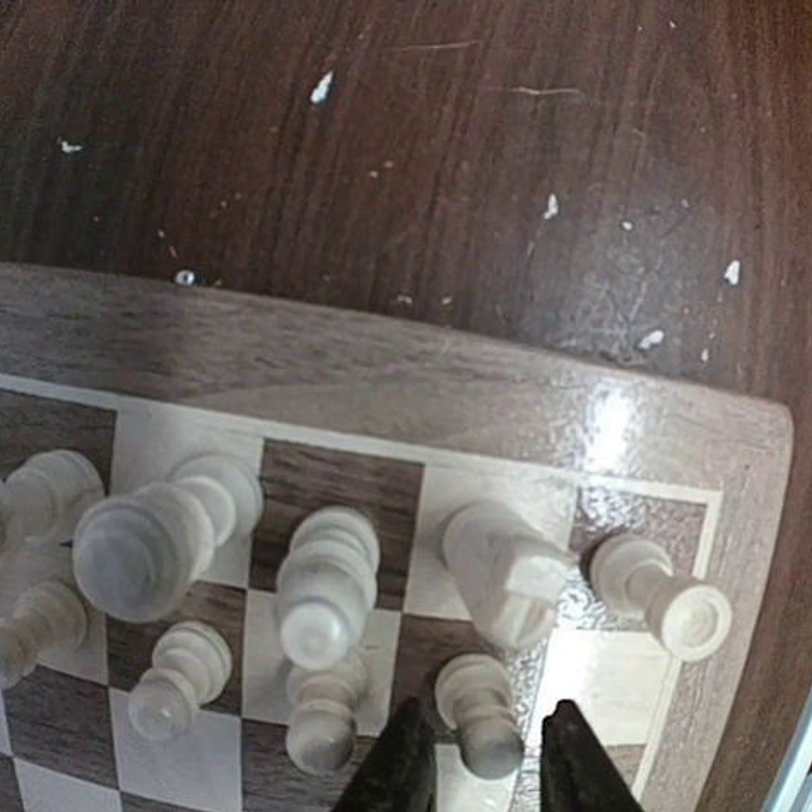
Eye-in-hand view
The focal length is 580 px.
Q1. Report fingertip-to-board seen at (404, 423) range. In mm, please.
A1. 57

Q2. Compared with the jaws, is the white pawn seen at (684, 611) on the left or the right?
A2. right

